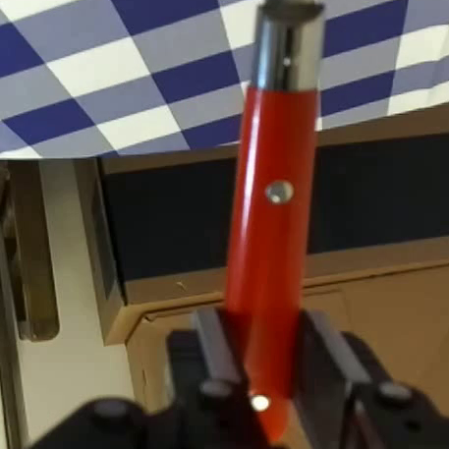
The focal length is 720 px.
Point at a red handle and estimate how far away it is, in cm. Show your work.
Position in the image: (280, 112)
Edges: (228, 260), (303, 267)
Apparent size = √((303 - 228)² + (267 - 260)²) = 75 px
Real size ≈ 1.6 cm
Distance from the camera = focal length × real size / apparent size = 720 × 1.6 / 75 = 15.4 cm
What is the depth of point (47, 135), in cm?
41.9
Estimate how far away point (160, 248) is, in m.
0.944
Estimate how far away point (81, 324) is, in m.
1.223
